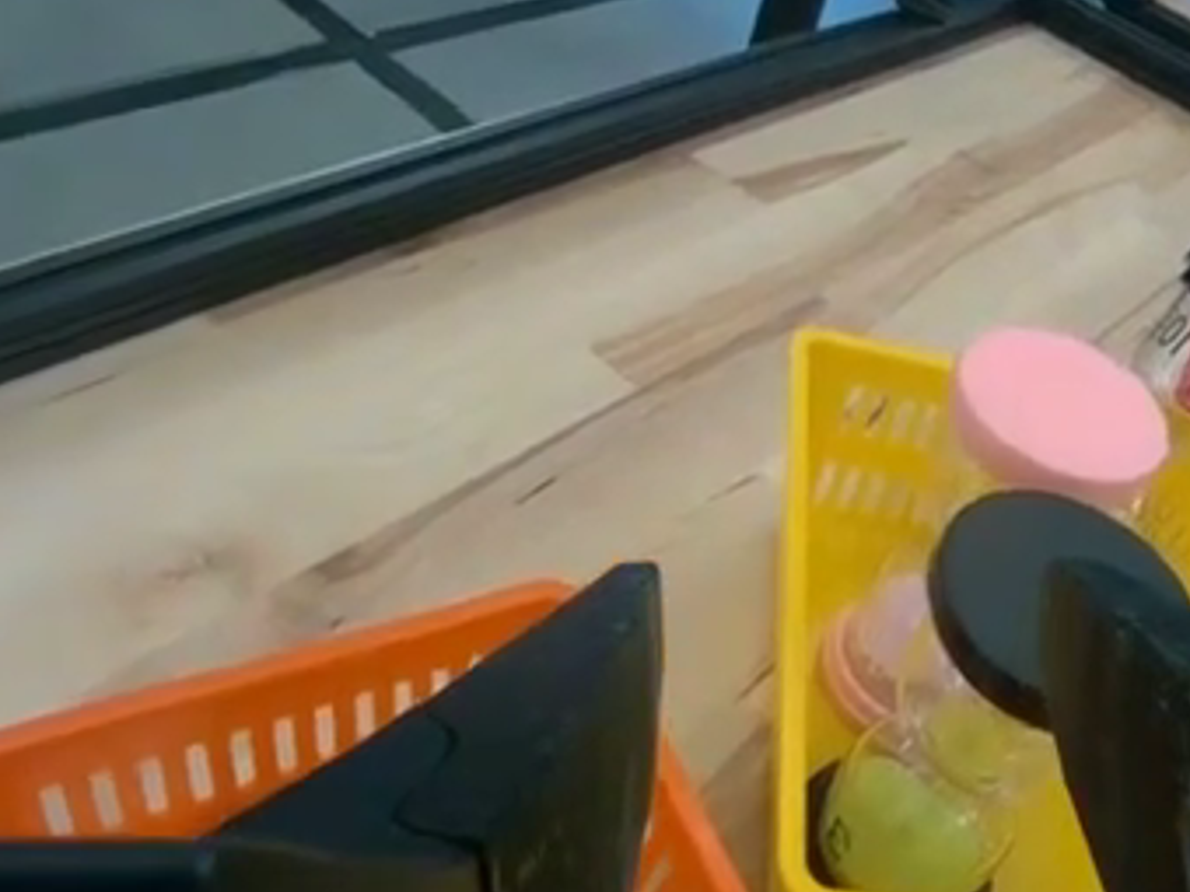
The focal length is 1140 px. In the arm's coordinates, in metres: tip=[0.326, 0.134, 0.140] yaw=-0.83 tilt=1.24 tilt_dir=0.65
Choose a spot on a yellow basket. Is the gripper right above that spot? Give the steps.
Yellow basket: at (859, 421)
Spot straight below the gripper: below the image
Gap right in the image ~ 0.043 m
Gap up in the image ~ 0.161 m
Image right, in the arm's axes = (cos(yaw), sin(yaw)) = (cos(-0.83), sin(-0.83)) = (0.675, -0.738)
Image up, in the arm's axes = (-sin(yaw), cos(yaw)) = (0.738, 0.675)
Move = gap right * image right + gap up * image up = 0.043 * (0.675, -0.738) + 0.161 * (0.738, 0.675) = (0.148, 0.077) m
Goal = tip + move = (0.326, 0.134) + (0.148, 0.077) = (0.474, 0.211) m
Length of the move = sqrt(0.148**2 + 0.077**2) = 0.167 m
Lined up (within 0.02 m)? 0.167 >= 0.02, so no
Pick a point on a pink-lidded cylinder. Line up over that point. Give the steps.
Pink-lidded cylinder: at (1058, 418)
Spot straight below the gripper: below the image
Gap right in the image ~ 0.059 m
Gap up in the image ~ 0.096 m
Image right, in the arm's axes = (cos(yaw), sin(yaw)) = (cos(-0.83), sin(-0.83)) = (0.675, -0.738)
Image up, in the arm's axes = (-sin(yaw), cos(yaw)) = (0.738, 0.675)
Move = gap right * image right + gap up * image up = 0.059 * (0.675, -0.738) + 0.096 * (0.738, 0.675) = (0.111, 0.021) m
Goal = tip + move = (0.326, 0.134) + (0.111, 0.021) = (0.437, 0.155) m
Length of the move = sqrt(0.111**2 + 0.021**2) = 0.113 m
Lined up before moving (within 0.02 m)? 0.113 >= 0.02, so no
